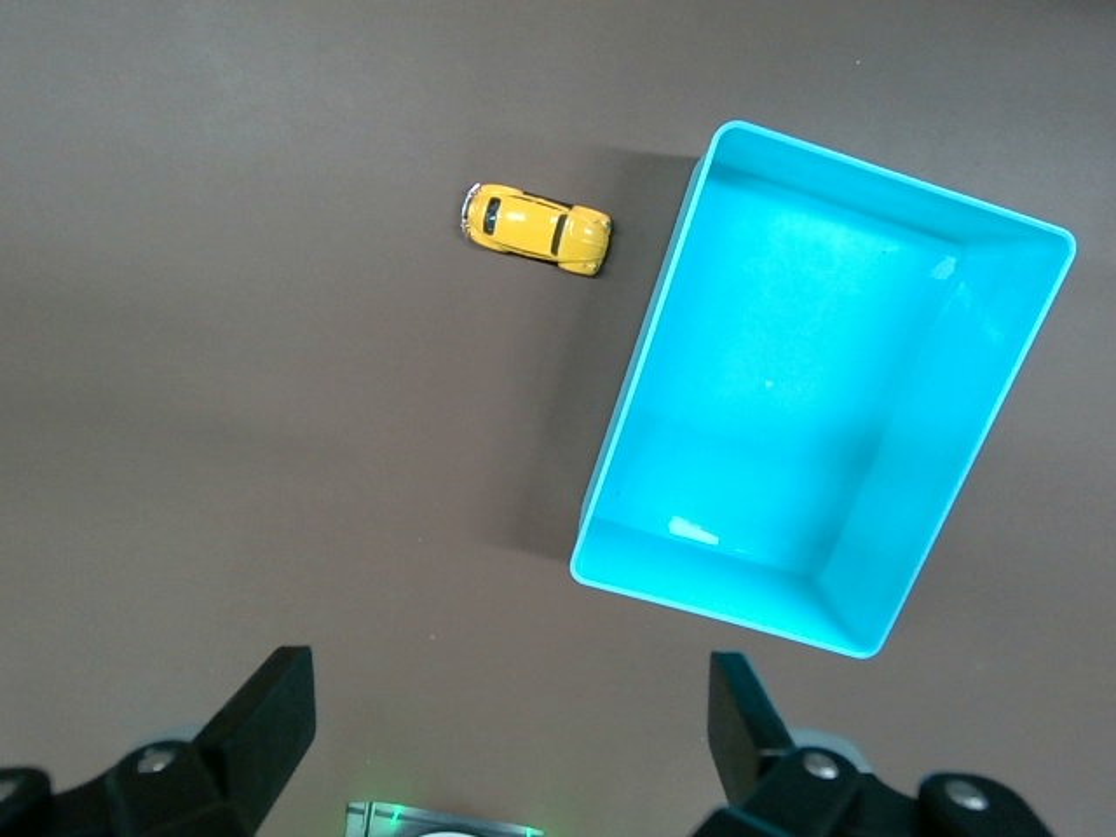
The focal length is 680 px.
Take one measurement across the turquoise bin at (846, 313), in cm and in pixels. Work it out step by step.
Physical span ≈ 32.2 cm
Edges: (746, 625), (897, 172)
Span in the image = sqrt((897 - 746)^2 + (625 - 172)^2) = 478 px
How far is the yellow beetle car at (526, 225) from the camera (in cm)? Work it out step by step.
Physical span ≈ 11.1 cm
Edges: (462, 207), (605, 247)
Span in the image = sqrt((605 - 462)^2 + (247 - 207)^2) = 148 px
Depth = focal length * physical span / span in the image = 680 * 11.1 / 148 = 51.0 cm
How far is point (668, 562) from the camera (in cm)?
54.8
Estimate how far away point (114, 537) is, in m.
0.589
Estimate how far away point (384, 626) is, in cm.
60.9
